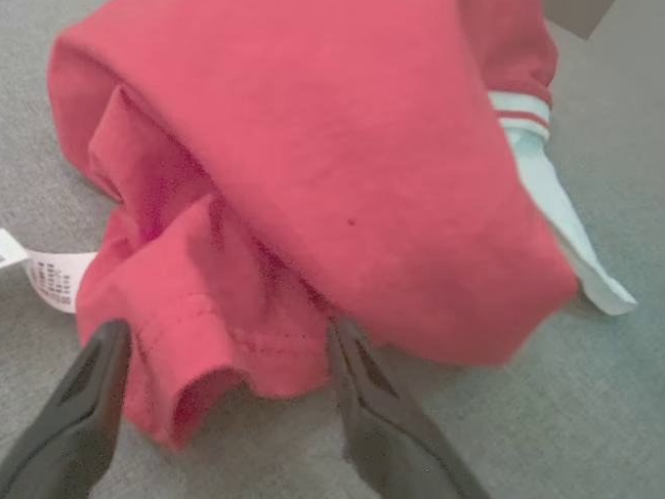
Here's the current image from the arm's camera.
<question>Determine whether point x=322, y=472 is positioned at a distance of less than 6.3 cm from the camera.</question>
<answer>No</answer>
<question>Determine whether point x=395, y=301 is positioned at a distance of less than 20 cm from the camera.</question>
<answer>Yes</answer>
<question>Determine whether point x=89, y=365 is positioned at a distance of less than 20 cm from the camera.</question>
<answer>Yes</answer>
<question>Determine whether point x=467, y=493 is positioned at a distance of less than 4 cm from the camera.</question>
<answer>No</answer>
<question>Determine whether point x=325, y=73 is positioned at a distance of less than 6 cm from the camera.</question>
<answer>No</answer>
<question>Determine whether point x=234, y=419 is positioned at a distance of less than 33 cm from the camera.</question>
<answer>Yes</answer>
